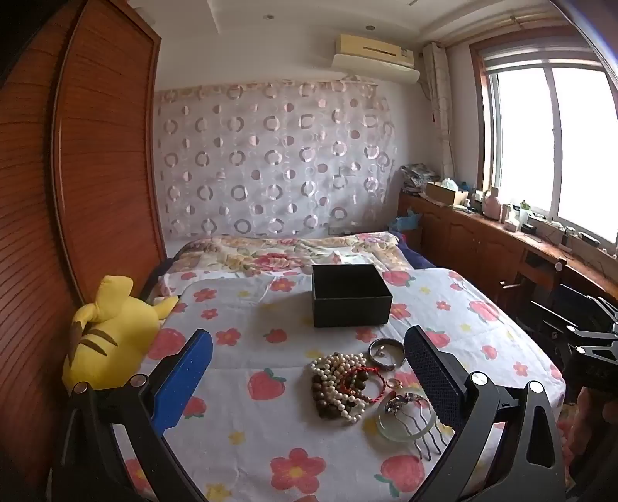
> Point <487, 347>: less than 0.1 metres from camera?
No.
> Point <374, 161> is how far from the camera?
Approx. 2.1 metres.
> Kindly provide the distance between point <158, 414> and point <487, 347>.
Approx. 0.4 metres.
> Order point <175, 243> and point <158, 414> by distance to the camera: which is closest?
Point <158, 414>.
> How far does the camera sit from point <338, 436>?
Approx. 0.2 metres.
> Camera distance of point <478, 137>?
Approx. 1.5 metres.
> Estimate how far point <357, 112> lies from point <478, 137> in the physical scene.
Approx. 1.2 metres.
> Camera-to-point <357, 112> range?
Approx. 1.9 metres.
